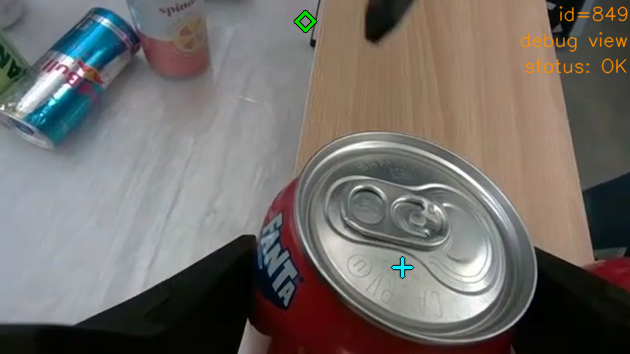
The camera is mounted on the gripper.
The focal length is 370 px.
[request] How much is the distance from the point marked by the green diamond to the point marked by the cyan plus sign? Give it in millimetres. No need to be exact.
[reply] 450
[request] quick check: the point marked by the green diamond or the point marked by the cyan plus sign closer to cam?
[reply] point marked by the cyan plus sign
